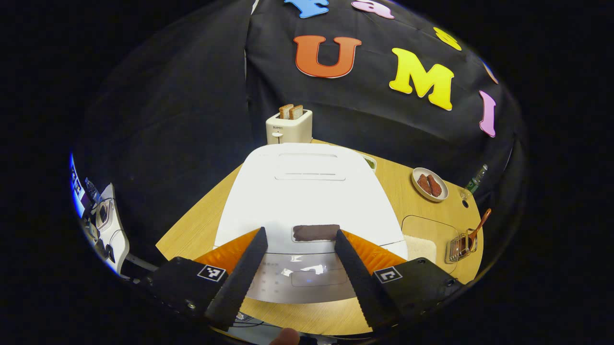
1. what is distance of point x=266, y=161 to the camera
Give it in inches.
That's 9.2 in.
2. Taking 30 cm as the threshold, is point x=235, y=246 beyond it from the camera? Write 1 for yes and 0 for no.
0
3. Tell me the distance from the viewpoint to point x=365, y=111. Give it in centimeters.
Depth: 58.0 cm.
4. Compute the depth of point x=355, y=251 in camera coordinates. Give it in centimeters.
I'd estimate 10.6 cm.
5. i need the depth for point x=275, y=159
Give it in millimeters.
Estimated at 239 mm.
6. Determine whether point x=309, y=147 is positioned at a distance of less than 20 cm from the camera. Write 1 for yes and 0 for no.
0
